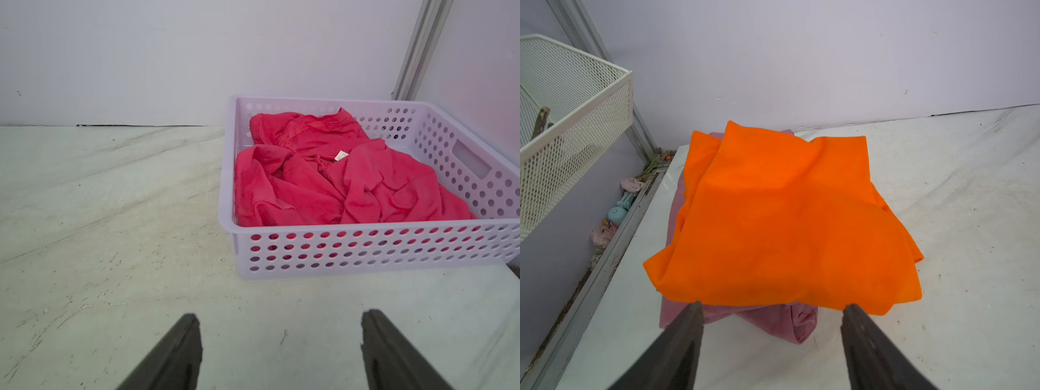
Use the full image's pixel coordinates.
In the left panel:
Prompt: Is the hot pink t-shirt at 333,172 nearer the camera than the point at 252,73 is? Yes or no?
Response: Yes

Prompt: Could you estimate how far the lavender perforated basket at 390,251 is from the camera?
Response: 23.5 centimeters

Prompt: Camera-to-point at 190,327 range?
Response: 9.2 centimeters

